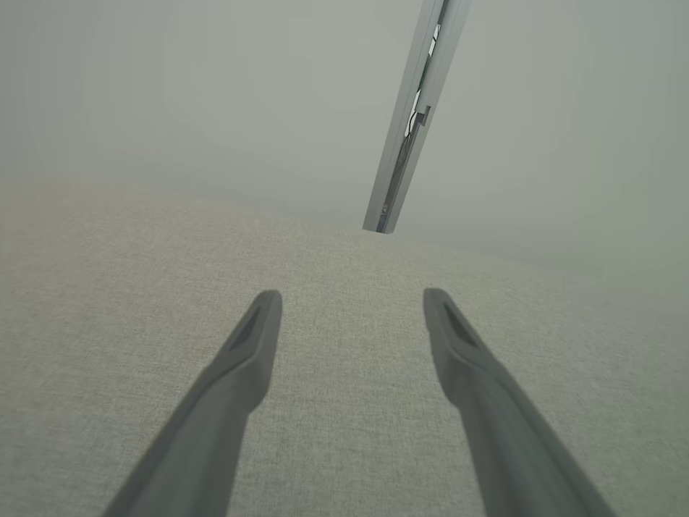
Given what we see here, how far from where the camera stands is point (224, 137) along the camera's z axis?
2.232ft

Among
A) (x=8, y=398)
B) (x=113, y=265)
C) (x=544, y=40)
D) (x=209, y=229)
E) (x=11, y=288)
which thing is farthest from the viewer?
(x=544, y=40)

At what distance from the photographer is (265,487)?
163 mm

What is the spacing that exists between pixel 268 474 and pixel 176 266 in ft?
0.62

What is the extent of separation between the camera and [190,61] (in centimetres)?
62.2

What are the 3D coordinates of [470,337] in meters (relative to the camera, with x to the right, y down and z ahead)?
(0.030, 0.019, 0.082)

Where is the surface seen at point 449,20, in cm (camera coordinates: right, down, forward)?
(17.8, -40.1, 60.0)

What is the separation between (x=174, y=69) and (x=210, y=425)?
718 millimetres

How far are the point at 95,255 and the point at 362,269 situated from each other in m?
0.23

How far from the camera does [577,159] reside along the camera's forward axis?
0.69 meters

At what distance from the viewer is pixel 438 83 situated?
641 mm

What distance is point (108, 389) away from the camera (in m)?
0.19

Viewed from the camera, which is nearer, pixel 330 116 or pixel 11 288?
pixel 11 288

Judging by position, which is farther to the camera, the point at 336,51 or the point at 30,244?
the point at 336,51

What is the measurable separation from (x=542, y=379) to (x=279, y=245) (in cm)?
26.4

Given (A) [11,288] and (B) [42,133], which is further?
(B) [42,133]

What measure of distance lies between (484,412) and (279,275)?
10.18 inches

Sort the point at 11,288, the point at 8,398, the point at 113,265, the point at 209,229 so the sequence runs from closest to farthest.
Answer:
the point at 8,398
the point at 11,288
the point at 113,265
the point at 209,229

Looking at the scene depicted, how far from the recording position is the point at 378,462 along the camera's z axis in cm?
18.3

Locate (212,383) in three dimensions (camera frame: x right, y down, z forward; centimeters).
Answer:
(-2.7, 2.6, 7.3)

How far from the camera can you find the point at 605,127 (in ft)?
2.18

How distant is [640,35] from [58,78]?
1026 millimetres

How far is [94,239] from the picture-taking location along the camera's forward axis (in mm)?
310
